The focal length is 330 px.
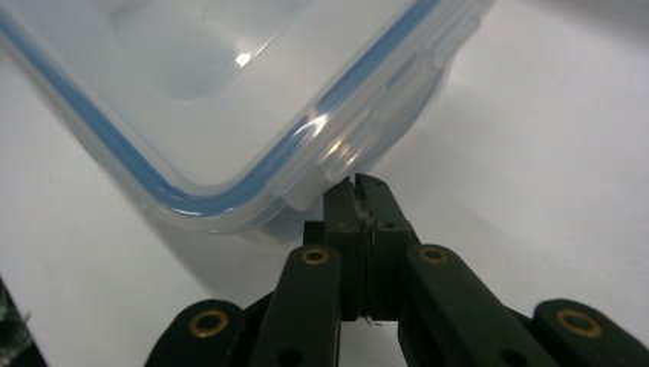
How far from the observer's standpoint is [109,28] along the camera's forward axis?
0.199m

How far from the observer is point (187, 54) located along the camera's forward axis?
18.4 centimetres

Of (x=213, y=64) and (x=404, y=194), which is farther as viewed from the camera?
(x=213, y=64)

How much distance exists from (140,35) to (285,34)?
3.53 inches

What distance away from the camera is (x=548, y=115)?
139 millimetres

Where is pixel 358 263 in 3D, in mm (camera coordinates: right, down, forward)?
(8, 19, 77)

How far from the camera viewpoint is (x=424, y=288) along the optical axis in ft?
0.200

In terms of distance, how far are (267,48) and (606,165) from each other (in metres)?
0.162

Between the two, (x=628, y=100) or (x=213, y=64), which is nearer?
(x=628, y=100)

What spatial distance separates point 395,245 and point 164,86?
15.9cm

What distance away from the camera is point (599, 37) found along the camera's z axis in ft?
0.485

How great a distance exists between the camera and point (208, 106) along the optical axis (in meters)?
0.168

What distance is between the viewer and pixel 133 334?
13.3cm

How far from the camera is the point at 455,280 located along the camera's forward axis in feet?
0.203

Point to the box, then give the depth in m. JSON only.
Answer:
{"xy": [230, 98], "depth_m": 0.168}

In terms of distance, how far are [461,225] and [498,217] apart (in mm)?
14

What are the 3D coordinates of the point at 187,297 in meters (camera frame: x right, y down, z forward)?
(-0.056, 0.047, 0.135)

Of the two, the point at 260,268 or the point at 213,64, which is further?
the point at 213,64
